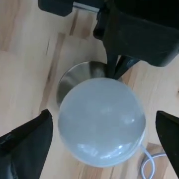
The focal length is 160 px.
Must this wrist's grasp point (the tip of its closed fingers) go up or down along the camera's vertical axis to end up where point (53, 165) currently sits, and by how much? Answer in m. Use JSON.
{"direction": "down", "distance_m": 0.098}

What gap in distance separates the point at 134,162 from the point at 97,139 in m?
0.193

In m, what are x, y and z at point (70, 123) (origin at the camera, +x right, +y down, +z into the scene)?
(-0.012, 0.021, 0.100)

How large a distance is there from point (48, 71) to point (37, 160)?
169 millimetres

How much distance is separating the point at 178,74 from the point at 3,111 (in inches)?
10.60

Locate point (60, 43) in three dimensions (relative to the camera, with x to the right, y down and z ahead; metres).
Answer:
(-0.043, -0.067, 0.233)

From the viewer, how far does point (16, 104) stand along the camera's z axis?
237 mm

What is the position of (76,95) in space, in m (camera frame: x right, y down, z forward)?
(-0.008, 0.004, 0.104)

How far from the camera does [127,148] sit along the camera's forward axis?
0.325 ft

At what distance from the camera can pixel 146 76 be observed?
0.245 meters

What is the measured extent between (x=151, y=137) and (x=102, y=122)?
18.9cm

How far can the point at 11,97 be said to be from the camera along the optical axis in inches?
9.28

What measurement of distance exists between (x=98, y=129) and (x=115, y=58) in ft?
0.357

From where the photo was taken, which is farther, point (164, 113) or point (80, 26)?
point (80, 26)

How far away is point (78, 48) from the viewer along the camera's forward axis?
235mm

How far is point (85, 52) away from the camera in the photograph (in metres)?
0.236

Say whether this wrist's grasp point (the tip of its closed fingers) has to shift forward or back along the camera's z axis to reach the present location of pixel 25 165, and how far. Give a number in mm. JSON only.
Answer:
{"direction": "back", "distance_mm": 39}

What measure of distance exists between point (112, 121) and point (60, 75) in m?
0.155

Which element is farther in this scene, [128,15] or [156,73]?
[156,73]

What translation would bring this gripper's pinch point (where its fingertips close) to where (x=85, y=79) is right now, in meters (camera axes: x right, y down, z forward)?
(-0.016, -0.034, 0.120)

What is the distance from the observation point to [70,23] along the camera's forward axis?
9.13 inches

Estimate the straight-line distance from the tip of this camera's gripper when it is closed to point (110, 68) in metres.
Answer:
0.102

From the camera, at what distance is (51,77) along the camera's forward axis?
237 mm

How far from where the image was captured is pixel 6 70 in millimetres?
232
